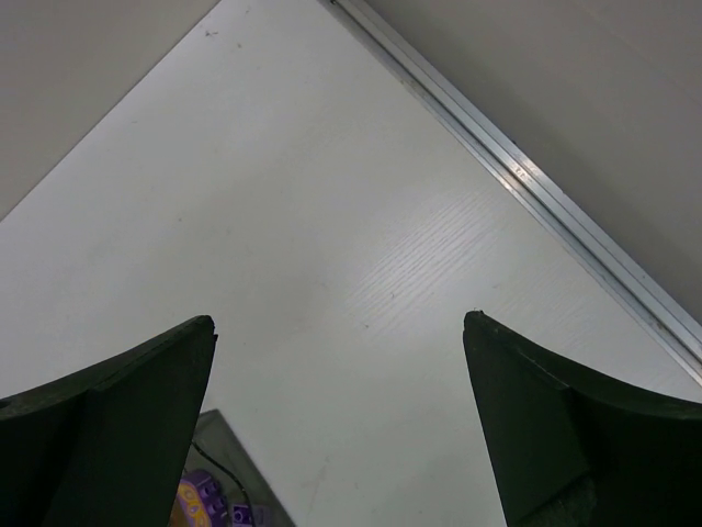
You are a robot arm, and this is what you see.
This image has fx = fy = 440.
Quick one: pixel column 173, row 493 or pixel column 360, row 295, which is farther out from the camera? pixel column 360, row 295
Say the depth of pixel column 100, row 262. 481 mm
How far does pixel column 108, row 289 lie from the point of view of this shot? 475 mm
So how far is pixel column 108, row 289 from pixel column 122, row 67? 244 mm
